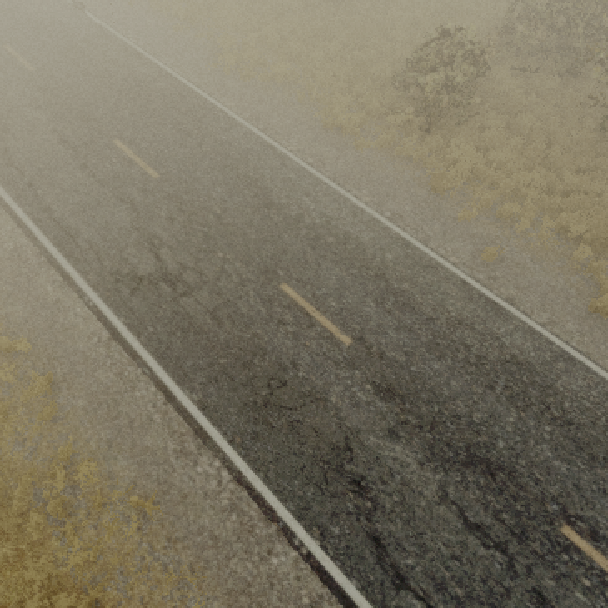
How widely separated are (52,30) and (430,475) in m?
20.1

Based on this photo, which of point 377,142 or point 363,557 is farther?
point 377,142

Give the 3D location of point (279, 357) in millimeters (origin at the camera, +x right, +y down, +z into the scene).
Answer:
(-602, 1209, 11635)

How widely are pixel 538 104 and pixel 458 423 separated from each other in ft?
40.8

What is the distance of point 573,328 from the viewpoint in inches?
525

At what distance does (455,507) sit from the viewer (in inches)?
393

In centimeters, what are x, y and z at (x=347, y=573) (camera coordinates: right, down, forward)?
(73, 472, 905)

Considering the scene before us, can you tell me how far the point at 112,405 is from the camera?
10702 mm

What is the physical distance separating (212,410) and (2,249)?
24.5ft

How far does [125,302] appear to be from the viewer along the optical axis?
12.2 metres

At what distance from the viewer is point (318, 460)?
404 inches

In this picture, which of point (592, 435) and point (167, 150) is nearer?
point (592, 435)

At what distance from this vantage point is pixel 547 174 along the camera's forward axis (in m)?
16.6

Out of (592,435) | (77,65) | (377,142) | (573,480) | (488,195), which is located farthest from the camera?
(77,65)

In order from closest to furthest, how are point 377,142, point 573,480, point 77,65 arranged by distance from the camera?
point 573,480, point 377,142, point 77,65

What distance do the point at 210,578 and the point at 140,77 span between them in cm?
1606

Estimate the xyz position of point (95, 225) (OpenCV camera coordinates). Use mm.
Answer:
(-5540, -2038, 13682)

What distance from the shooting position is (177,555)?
8.98 metres

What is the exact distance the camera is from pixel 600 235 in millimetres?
15020

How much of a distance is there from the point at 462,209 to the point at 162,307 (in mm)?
8594

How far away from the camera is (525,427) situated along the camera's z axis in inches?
442

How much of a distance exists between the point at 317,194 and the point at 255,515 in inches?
354

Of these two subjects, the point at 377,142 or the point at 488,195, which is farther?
the point at 377,142
